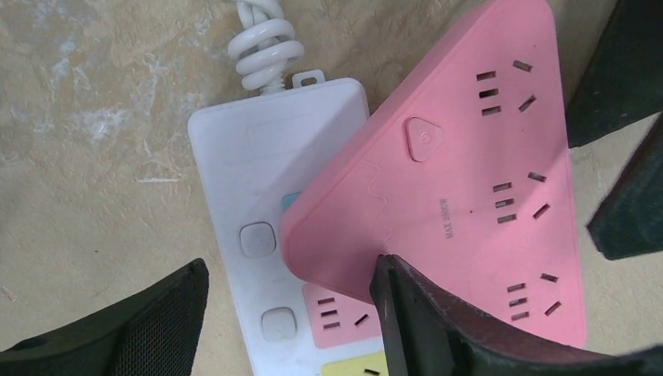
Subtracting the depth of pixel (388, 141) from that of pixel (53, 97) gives 45 mm.
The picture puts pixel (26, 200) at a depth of 197 mm.
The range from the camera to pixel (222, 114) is 167 mm.
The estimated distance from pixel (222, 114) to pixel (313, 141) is 40 mm.
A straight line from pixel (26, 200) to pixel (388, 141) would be 185 mm long.
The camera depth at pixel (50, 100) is 190 mm.
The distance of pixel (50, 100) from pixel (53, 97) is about 2 mm.
